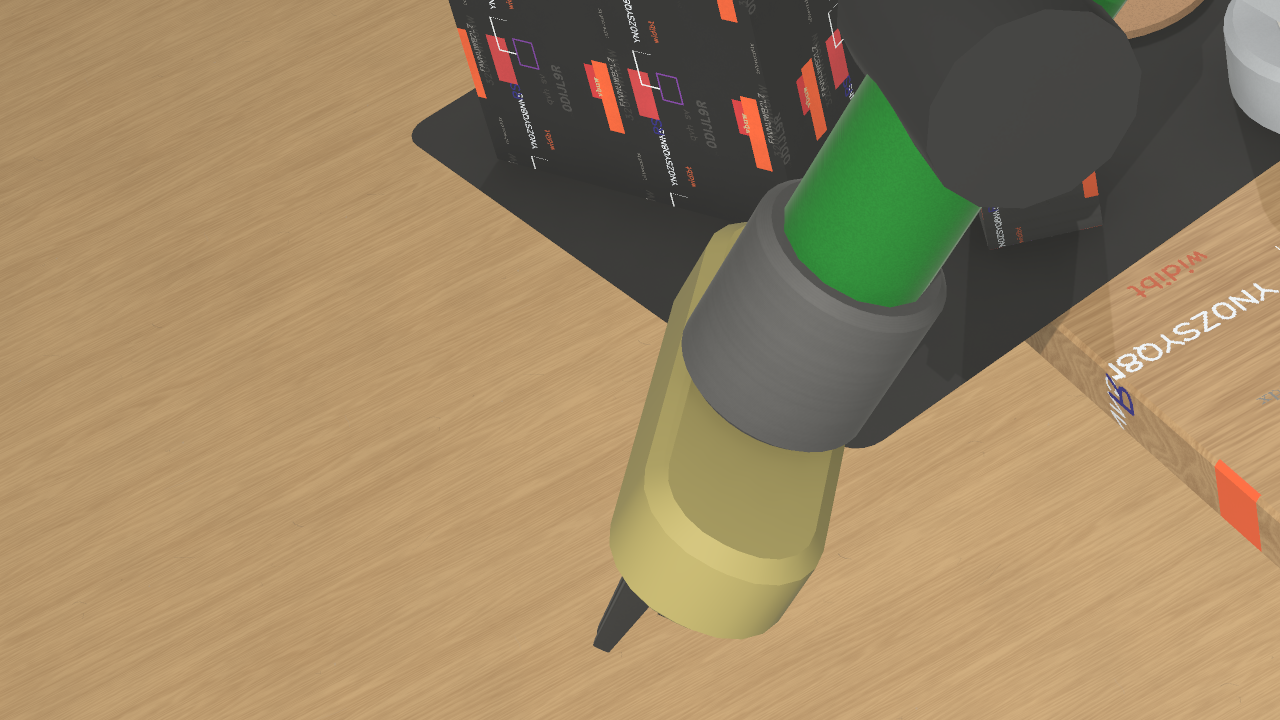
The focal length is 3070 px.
The estimated depth of the spot at pixel x=647, y=173 from the camera is 1.30 m.
In camera coordinates, the spot at pixel x=94, y=233 has a depth of 2.62 m.
Along the camera's viewing axis, the spot at pixel x=999, y=260 is 1.23 m out.
The distance between the lens and the spot at pixel x=354, y=331 is 2.45 m.
Judging by eye, the spot at pixel x=555, y=173 is 1.34 m from the camera.
